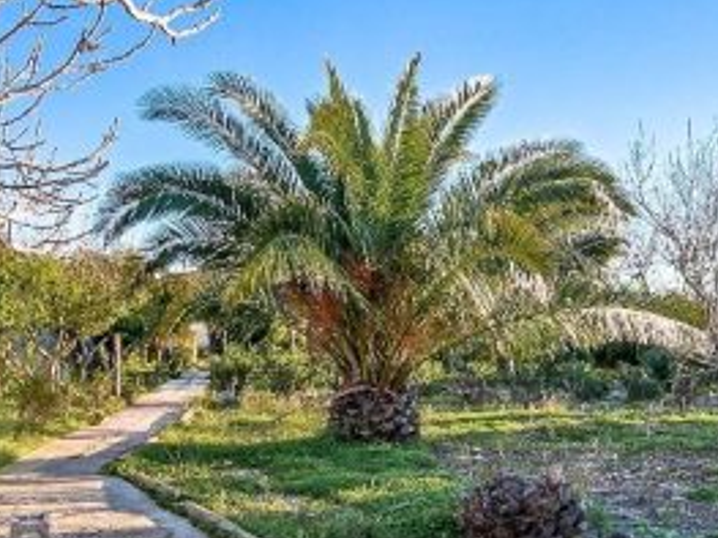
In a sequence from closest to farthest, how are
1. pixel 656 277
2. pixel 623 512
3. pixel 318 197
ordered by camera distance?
pixel 623 512 → pixel 318 197 → pixel 656 277

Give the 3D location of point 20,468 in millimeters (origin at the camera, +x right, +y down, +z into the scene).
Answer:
(-4360, 2623, 12744)

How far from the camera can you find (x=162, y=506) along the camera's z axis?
9.68 metres

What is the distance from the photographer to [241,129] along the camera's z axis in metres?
13.4

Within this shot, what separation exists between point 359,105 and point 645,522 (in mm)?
7378

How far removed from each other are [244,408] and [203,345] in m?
26.5

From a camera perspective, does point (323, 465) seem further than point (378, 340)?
No

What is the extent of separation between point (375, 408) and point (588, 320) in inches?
128

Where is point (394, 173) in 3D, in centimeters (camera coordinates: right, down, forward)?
(51, -126, 1282)

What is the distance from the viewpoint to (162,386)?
31040 millimetres

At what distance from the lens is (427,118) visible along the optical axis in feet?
43.1

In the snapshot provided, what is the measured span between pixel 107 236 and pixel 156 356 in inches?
740

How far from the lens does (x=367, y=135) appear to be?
506 inches

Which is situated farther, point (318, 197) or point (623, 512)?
point (318, 197)

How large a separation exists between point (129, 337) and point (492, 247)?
16925 mm

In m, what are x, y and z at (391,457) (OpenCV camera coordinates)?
(0.43, 2.33, 11.58)

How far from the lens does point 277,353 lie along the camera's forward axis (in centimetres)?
2445

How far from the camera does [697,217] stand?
1371 centimetres

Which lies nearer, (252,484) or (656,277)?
(252,484)

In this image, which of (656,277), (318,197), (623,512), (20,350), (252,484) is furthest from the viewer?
(20,350)

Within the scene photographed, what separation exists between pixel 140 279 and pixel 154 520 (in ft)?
18.8

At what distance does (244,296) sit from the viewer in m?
11.6

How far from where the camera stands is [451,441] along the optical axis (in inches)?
540
